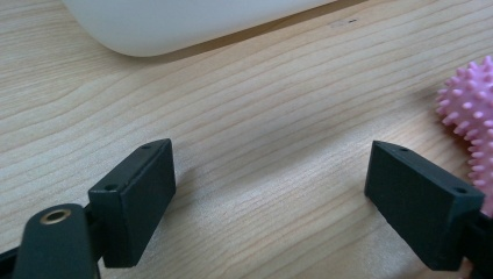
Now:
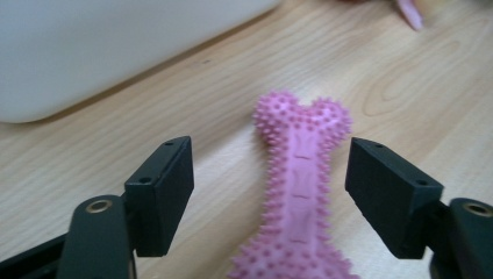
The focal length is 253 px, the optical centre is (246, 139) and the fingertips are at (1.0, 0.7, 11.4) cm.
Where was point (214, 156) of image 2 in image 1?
[371, 139]
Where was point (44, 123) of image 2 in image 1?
[156, 64]
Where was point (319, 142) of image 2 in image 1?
out of view
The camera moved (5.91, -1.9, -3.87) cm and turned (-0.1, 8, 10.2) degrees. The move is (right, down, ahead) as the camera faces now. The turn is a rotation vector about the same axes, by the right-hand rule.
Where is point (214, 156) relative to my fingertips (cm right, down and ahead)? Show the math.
In image 1: (371, 139)
Lens distortion: small
Corrected for the turn = (371, 139) rotated by (0.1, -8, -10.2) degrees = (328, 121)
Shift in x = 328 - 214 = 114 px
Pixels from centre = 328 - 246 = 82 px
Depth = (focal length * move right - pixels from centre * move ahead) / shift = (253 * 5.91 - 82 * (-3.87)) / 114 = (1495.23 - (-317.34)) / 114 = 1812.57 / 114 = 15.9 cm
Right of the camera = (x - centre x) * depth / focal length = (214 - 246) * 15.9 / 253 = -2.0 cm
Down from the camera = (y - centre y) * depth / focal length = (156 - 139) * 15.9 / 253 = 1.1 cm
From the fingertips = (right, down, depth) - fingertips = (-2.0, 1.1, 15.9) - (1.0, 0.7, 11.4) = (-3.0, 0.4, 4.5) cm
Would closing now pinch that exact spot? no
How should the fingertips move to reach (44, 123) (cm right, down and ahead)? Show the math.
In image 1: (156, 64)
Lens distortion: small
Corrected for the turn = (156, 64) rotated by (0.1, -8, -10.2) degrees = (101, 80)
Shift in x = 101 - 44 = 57 px
Pixels from centre = 101 - 246 = -145 px
Depth = (focal length * move right - pixels from centre * move ahead) / shift = (253 * 5.91 - (-145) * (-3.87)) / 57 = (1495.23 - 561.15) / 57 = 934.08 / 57 = 16.4 cm
Right of the camera = (x - centre x) * depth / focal length = (44 - 246) * 16.4 / 253 = -13.1 cm
Down from the camera = (y - centre y) * depth / focal length = (123 - 139) * 16.4 / 253 = -1.0 cm
From the fingertips = (right, down, depth) - fingertips = (-13.1, -1.0, 16.4) - (1.0, 0.7, 11.4) = (-14.1, -1.7, 5.0) cm
Would closing now pinch that exact spot? no
